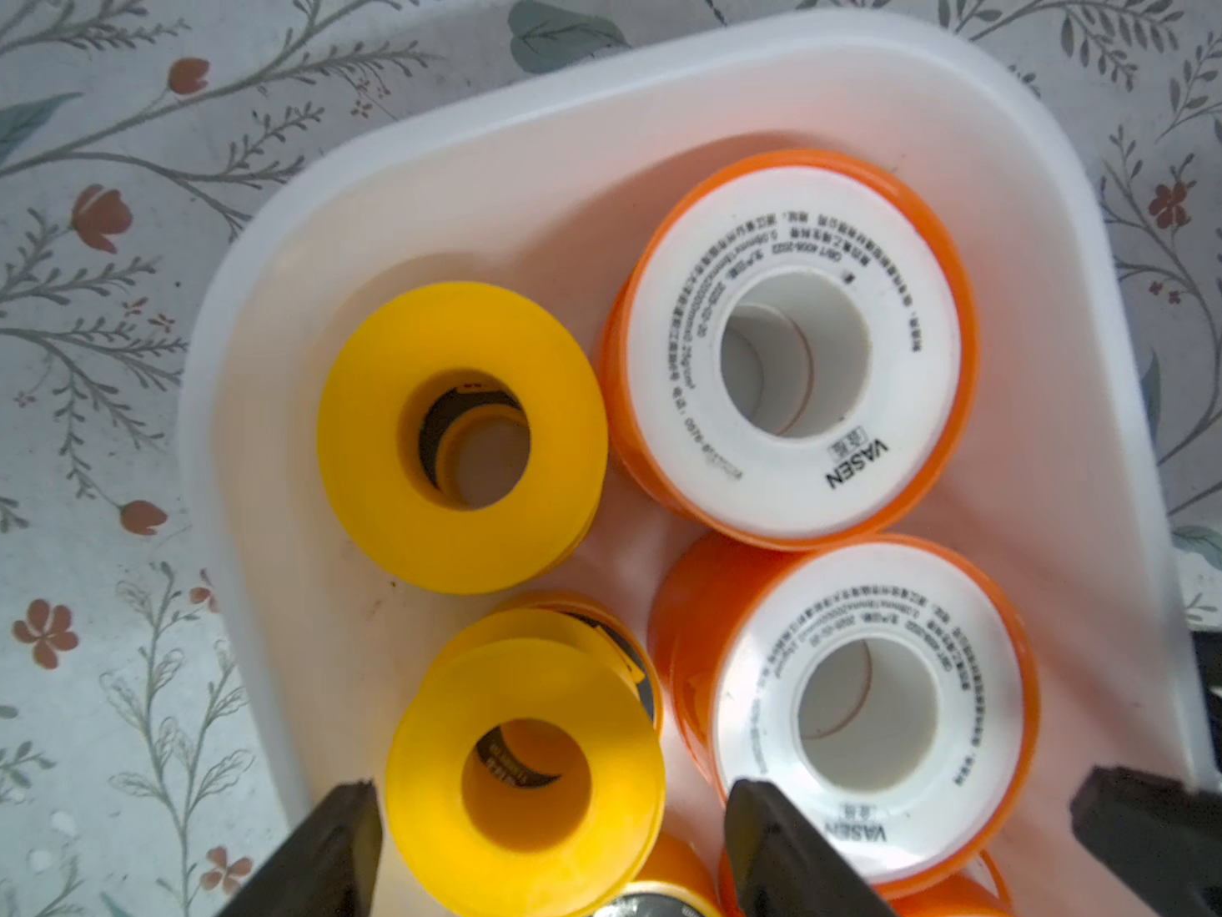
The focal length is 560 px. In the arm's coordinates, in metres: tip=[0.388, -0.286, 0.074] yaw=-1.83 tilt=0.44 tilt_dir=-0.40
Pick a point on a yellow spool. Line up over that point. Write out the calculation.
Yellow spool: pixel (525, 874)
Where the gripper would land: (563, 757)
Error right in the image ≈ -0.008 m
Error up in the image ≈ -0.018 m
Image right, in the arm's axes = (cos(yaw), sin(yaw)) = (cos(-1.83), sin(-1.83)) = (-0.256, -0.967)
Image up, in the arm's axes = (-sin(yaw), cos(yaw)) = (0.967, -0.256)
Move = error right · image right + error up · image up = -0.008 · (-0.256, -0.967) + (-0.018) · (0.967, -0.256) = (-0.015, 0.012) m
New position = tip + move = (0.388, -0.286) + (-0.015, 0.012) = (0.373, -0.274) m
Length of the move = √((-0.015)² + 0.012²) = 0.019 m
Lined up before the move (within 0.02 m)? 0.019 < 0.02, so yes
